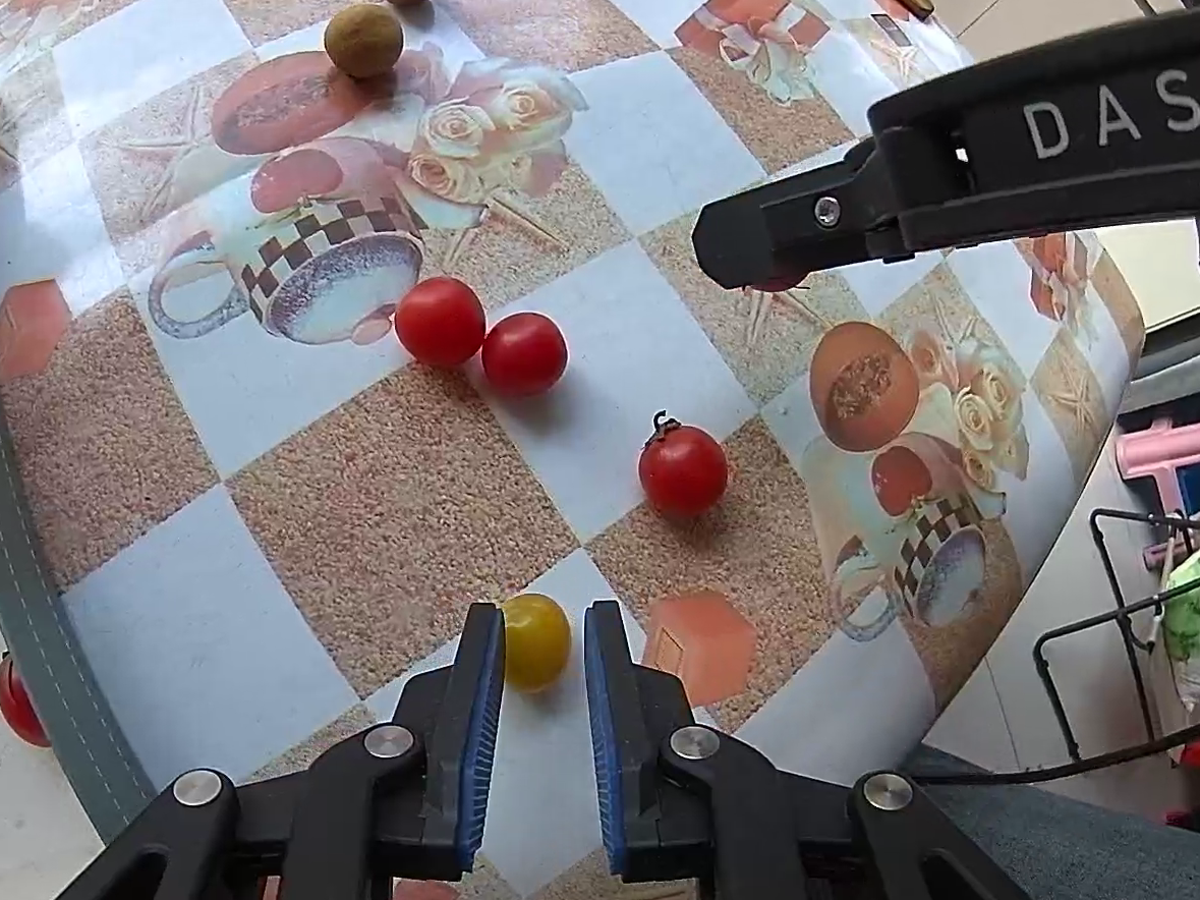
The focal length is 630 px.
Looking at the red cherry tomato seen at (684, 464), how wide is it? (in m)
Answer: The real width of the red cherry tomato seen at (684, 464) is roughly 0.022 m.
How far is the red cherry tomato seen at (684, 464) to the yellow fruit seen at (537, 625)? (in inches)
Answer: The red cherry tomato seen at (684, 464) and the yellow fruit seen at (537, 625) are 2.0 in apart.
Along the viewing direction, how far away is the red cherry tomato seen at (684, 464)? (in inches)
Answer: The red cherry tomato seen at (684, 464) lies at roughly 5.7 in from the camera.
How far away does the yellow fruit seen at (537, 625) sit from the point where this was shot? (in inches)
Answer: The depth of the yellow fruit seen at (537, 625) is 5.3 in.
